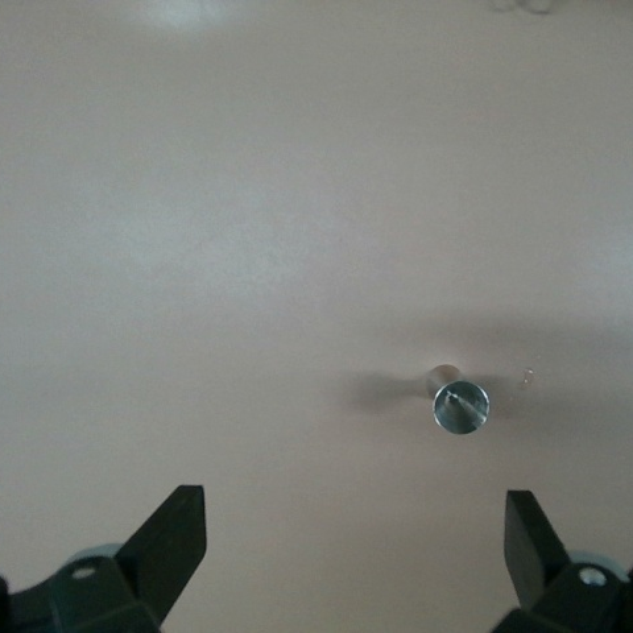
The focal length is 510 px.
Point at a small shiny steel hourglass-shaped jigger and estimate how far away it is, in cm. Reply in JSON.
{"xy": [460, 402], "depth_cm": 44.4}
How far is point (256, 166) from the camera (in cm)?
54.0
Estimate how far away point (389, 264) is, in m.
0.55
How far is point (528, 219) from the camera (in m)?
0.55
